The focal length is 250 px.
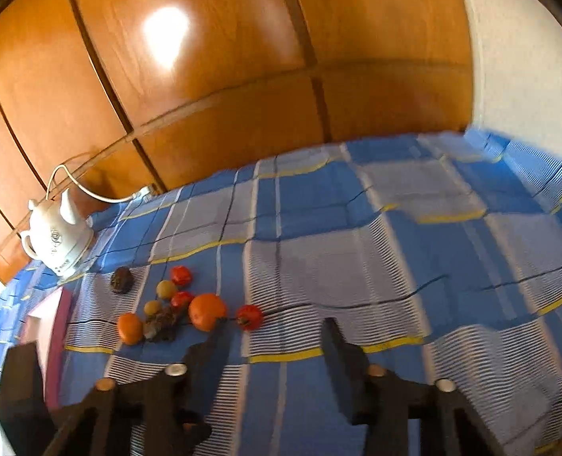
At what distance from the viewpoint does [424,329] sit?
172mm

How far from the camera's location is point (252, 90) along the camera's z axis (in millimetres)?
403

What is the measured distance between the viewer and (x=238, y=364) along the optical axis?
0.640 feet

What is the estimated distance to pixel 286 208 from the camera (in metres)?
0.34

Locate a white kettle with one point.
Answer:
(58, 240)

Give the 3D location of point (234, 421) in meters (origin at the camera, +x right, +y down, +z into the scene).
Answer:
(-0.038, 0.158, 0.152)

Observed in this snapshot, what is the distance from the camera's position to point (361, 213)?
0.971 ft

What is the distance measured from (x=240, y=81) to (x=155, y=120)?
0.623 ft

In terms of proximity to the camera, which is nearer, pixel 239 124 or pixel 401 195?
pixel 401 195

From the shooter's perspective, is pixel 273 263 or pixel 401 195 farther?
pixel 401 195

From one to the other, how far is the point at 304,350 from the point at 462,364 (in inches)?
5.30

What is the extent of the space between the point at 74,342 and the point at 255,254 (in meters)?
0.33

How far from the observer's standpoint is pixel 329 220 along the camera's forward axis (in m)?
0.31

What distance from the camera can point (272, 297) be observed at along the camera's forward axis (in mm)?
234

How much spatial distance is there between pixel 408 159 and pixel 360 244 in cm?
21.9

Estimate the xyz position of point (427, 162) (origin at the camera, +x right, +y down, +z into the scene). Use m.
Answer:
(0.251, -0.120, 0.356)

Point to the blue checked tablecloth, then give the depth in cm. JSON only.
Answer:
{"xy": [359, 259], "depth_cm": 25.5}

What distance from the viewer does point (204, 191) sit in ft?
1.45

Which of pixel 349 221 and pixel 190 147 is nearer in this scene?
pixel 349 221
